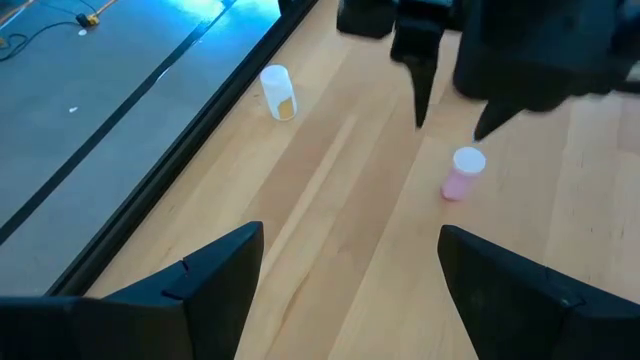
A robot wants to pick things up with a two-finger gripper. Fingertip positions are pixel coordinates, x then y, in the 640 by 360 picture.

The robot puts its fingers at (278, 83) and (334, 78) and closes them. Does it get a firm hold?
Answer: No

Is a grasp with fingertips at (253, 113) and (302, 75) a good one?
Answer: Yes

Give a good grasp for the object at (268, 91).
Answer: [[257, 100], [301, 88]]

